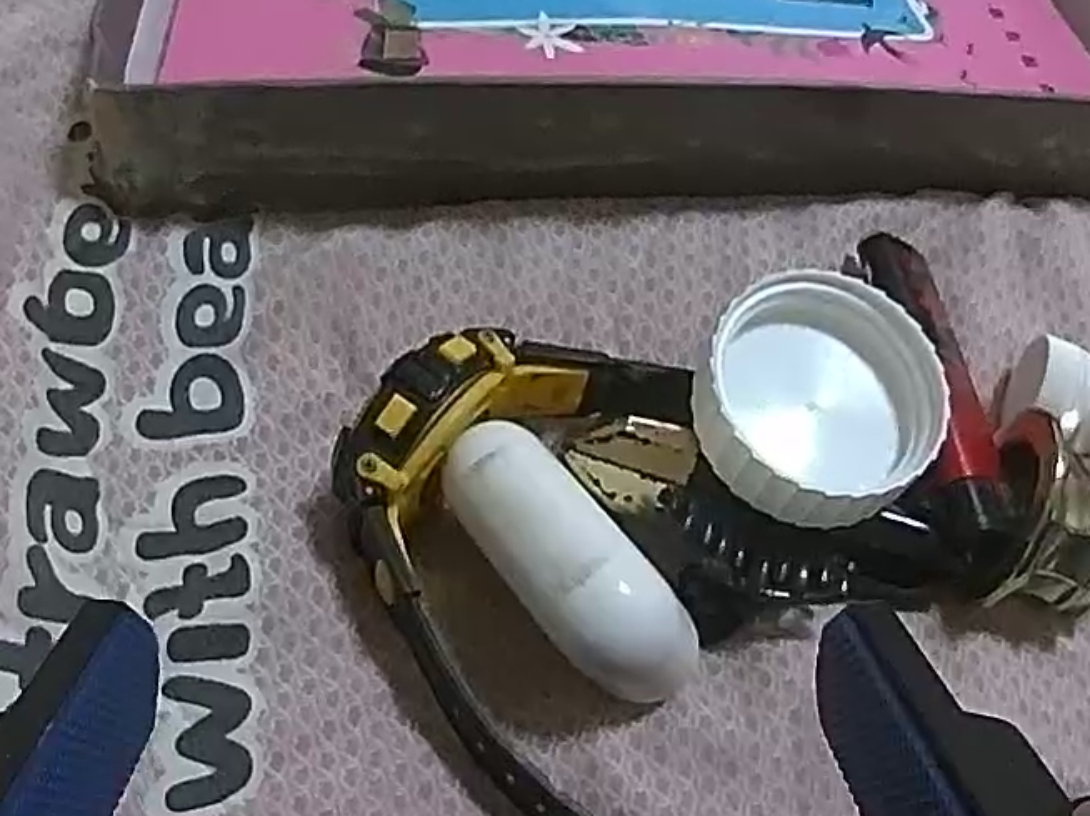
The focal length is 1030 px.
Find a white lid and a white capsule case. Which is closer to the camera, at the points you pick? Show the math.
White lid: at (824, 410), depth ≈ 19.8 cm
White capsule case: at (574, 560), depth ≈ 16.8 cm
Comparison: 16.8 < 19.8
Answer: white capsule case
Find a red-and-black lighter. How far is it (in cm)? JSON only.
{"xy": [967, 425], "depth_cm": 20.2}
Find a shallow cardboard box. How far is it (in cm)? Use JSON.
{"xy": [615, 164], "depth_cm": 23.9}
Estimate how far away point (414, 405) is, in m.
0.188
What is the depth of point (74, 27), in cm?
27.3
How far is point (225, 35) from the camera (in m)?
0.267
